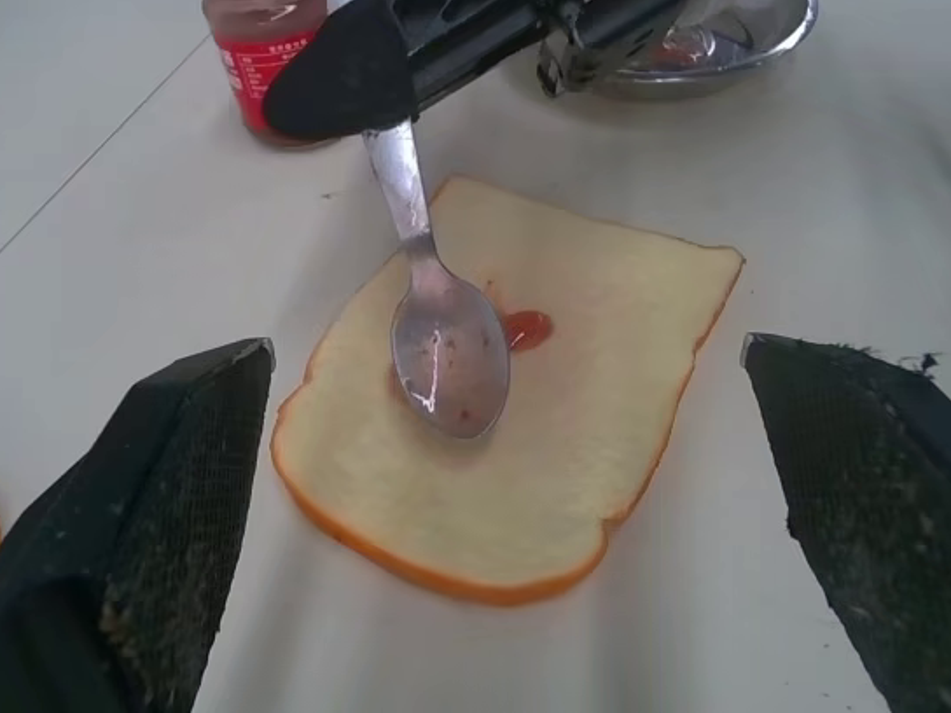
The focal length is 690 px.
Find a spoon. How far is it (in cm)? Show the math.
Pixel: (450, 355)
Opposite edges: (386, 130), (474, 438)
Span in the image = √((474 − 386)² + (438 − 130)²) = 320 px
True span ≈ 8.3 cm
Depth = focal length × true span ÷ span in the image = 690 × 8.3 ÷ 320 = 17.9 cm
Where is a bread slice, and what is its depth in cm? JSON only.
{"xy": [497, 519], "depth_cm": 17.7}
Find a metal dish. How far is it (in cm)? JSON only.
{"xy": [780, 4], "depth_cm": 30.9}
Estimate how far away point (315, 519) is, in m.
0.183
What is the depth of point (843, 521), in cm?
7.8
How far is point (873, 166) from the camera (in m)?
0.260
